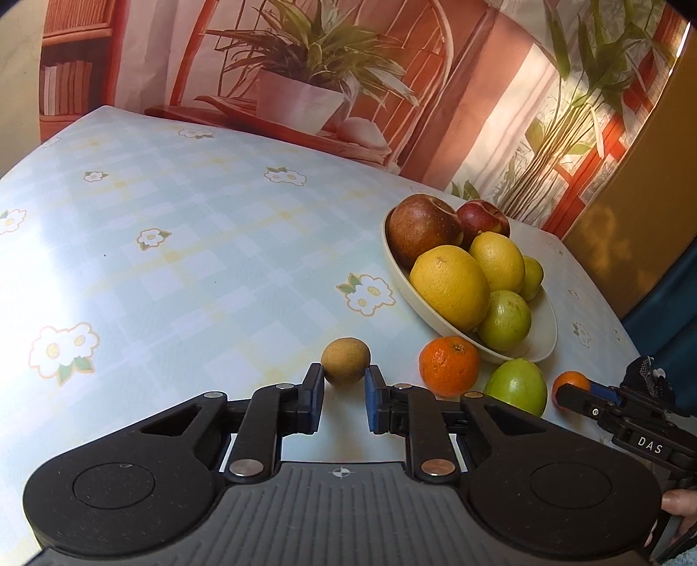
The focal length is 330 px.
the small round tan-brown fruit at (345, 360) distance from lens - 14.6 centimeters
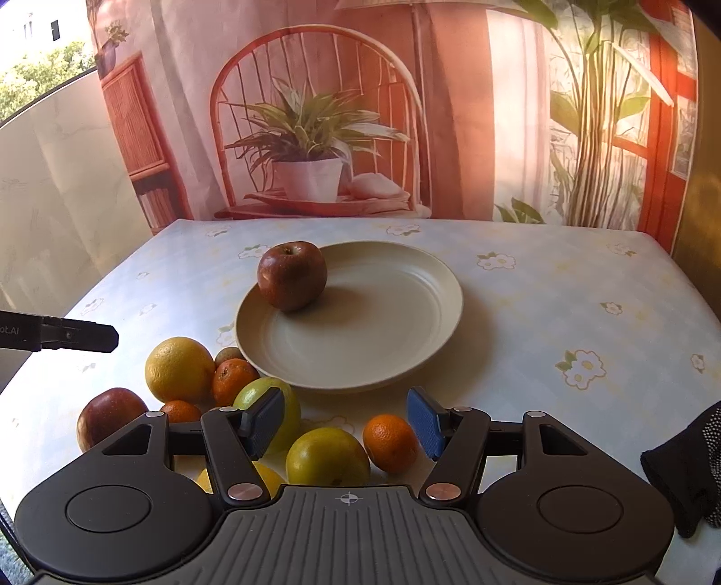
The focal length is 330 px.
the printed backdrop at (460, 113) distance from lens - 43.2 centimeters
